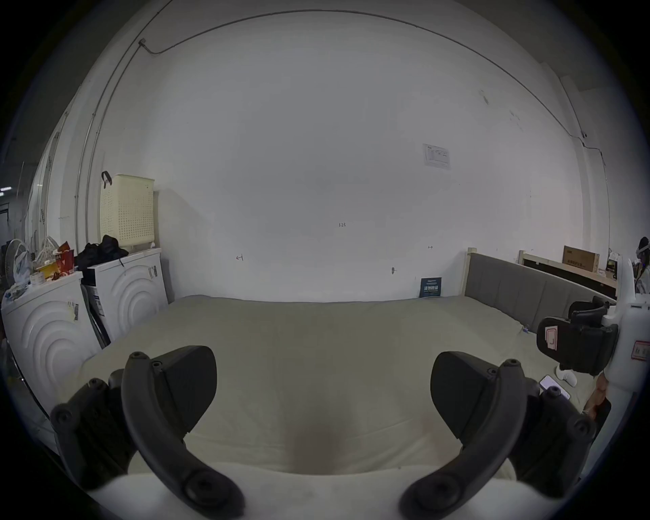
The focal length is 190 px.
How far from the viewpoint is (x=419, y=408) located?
0.374m

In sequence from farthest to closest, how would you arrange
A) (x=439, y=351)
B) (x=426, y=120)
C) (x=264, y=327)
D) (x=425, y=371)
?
(x=426, y=120), (x=264, y=327), (x=439, y=351), (x=425, y=371)

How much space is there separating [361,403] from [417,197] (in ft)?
3.774

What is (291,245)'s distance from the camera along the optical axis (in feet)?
3.704

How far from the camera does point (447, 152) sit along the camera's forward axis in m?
1.040

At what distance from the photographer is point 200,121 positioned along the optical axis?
935mm

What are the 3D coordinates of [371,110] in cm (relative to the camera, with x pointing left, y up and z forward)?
(-29.8, 97.6, 97.9)

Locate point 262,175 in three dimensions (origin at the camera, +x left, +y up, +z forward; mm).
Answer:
(378, 512, 1047)

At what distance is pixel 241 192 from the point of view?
1.059 m

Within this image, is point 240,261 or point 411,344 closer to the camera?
point 411,344

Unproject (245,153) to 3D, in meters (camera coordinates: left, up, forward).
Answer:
(0.497, 0.672, 1.012)

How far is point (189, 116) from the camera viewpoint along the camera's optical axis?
915mm

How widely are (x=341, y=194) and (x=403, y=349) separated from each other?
0.876m

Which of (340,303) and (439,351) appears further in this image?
(340,303)

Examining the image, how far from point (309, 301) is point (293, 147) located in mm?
957

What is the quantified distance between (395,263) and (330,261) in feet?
1.373

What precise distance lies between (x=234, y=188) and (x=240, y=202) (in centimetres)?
10.4

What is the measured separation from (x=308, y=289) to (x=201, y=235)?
79.9 centimetres

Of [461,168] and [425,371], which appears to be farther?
[461,168]

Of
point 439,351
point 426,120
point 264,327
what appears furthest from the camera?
point 426,120

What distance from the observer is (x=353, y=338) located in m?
0.749

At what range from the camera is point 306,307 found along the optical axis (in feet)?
3.477

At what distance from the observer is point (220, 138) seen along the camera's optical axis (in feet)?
3.212
